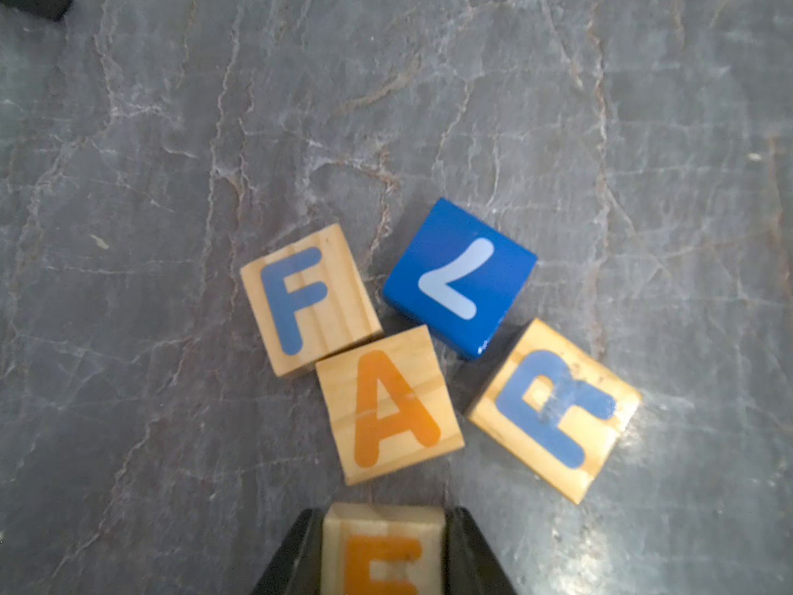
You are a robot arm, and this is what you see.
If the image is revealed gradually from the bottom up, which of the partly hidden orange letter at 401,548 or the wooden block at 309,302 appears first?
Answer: the partly hidden orange letter
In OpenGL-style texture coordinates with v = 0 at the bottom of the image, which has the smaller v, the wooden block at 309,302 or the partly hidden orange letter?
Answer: the partly hidden orange letter
